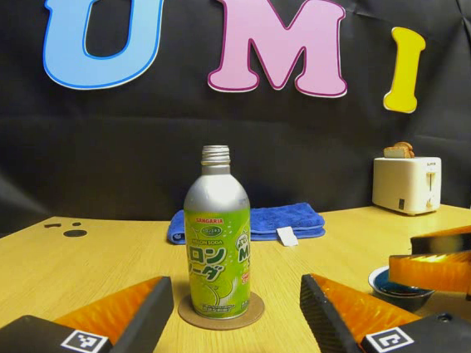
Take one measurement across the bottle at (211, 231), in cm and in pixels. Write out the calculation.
Actual size ≈ 5.9 cm
Opposite edges: (186, 233), (249, 230)
Size in the image = √((249 − 186)² + (233 − 230)²) = 63 px
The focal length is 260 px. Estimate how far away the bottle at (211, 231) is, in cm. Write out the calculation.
Depth = focal length × actual size ÷ size in the image = 260 × 5.9 ÷ 63 = 24.3 cm
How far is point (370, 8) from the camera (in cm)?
57.7
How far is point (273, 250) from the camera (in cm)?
44.0
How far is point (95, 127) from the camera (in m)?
0.524
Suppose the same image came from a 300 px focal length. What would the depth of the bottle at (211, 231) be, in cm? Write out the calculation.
Depth = focal length × actual size ÷ size in the image = 300 × 5.9 ÷ 63 = 28.1 cm
